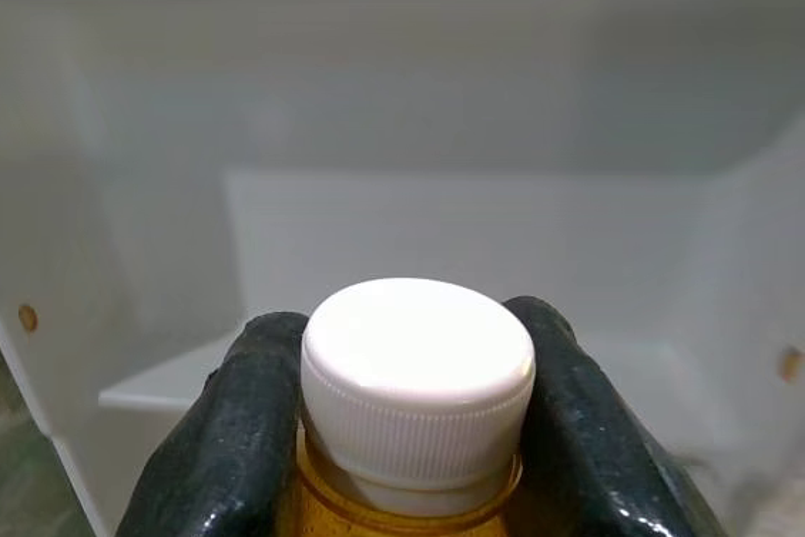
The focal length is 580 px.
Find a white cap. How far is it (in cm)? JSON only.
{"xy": [419, 379], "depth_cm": 6.3}
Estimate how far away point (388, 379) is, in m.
0.063
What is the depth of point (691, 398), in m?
0.262
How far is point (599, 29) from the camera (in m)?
0.211
